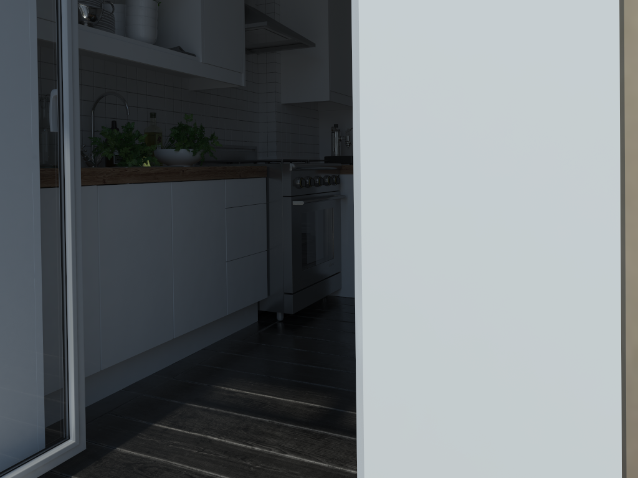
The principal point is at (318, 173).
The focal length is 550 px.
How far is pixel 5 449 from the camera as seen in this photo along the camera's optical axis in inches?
376

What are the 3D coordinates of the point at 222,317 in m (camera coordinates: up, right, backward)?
(-0.73, -0.49, -2.79)

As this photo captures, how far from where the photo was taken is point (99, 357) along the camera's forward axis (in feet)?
6.50

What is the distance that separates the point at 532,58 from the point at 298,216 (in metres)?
2.73

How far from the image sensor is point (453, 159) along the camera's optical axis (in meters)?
0.42

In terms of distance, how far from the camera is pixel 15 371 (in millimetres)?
9931

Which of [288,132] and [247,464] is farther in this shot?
[288,132]

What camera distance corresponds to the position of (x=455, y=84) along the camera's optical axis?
0.42 metres

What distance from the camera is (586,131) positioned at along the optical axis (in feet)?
1.24

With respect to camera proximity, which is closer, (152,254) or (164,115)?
(152,254)

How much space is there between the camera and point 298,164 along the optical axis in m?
3.07

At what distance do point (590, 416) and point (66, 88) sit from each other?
5.04 feet

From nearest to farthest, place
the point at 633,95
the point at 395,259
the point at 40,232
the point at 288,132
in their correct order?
the point at 633,95 < the point at 395,259 < the point at 288,132 < the point at 40,232

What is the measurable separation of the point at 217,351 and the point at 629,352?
2.52m

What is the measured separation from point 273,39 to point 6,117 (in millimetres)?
9466

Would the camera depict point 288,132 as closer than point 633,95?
No

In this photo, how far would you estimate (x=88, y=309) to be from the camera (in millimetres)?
1938

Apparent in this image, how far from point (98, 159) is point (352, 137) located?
2332 millimetres

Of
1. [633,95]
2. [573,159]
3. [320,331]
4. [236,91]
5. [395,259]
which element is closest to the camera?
[633,95]

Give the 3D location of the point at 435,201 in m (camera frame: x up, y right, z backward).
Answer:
(-0.02, 0.09, -0.42)

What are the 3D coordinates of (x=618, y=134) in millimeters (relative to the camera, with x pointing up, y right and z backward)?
(27, 202, -371)

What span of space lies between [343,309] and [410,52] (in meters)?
3.06

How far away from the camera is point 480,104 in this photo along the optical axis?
41 cm
